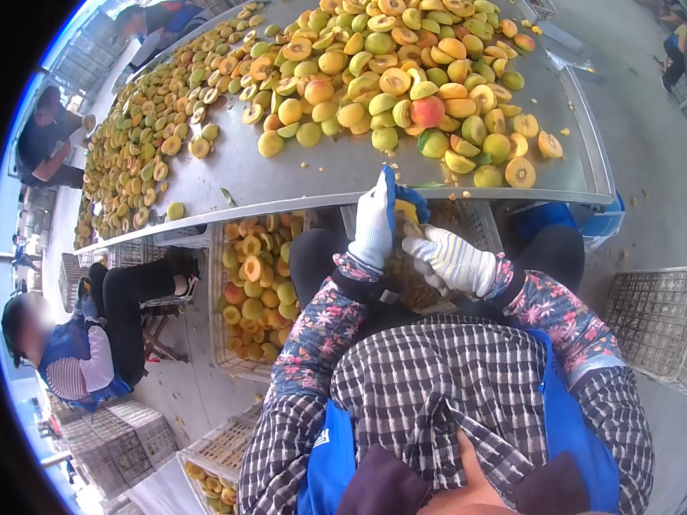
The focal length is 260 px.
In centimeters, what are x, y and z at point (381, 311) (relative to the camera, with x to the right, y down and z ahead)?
(5.8, 8.4, 40.0)

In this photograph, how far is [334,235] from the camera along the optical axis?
479 mm

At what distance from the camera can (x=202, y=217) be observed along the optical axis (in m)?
0.563

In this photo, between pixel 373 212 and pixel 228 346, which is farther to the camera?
pixel 228 346

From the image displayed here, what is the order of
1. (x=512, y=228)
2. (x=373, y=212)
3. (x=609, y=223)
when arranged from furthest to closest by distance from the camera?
(x=512, y=228) → (x=609, y=223) → (x=373, y=212)

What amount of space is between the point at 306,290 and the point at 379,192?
0.227 m

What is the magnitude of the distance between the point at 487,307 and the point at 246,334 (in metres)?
0.737

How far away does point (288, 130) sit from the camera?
554 millimetres

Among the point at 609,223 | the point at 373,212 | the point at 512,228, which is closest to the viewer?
the point at 373,212

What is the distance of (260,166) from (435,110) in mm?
413

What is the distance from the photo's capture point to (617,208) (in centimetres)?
45.9

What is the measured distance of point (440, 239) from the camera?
322mm

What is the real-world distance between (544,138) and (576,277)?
0.300 m

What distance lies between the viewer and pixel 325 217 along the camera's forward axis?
2.735ft

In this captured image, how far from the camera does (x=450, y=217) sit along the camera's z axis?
82.6 centimetres

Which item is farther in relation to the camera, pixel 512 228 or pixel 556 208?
pixel 512 228

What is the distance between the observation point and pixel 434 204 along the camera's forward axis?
85.9 centimetres

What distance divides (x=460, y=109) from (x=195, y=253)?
3.790 feet

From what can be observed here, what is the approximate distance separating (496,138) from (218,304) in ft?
2.856

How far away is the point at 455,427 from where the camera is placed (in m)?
0.180

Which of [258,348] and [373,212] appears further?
[258,348]

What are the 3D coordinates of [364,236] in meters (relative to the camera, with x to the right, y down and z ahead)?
(0.029, -0.029, 0.363)

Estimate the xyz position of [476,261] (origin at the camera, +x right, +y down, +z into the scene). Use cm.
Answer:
(16.3, 0.5, 29.5)
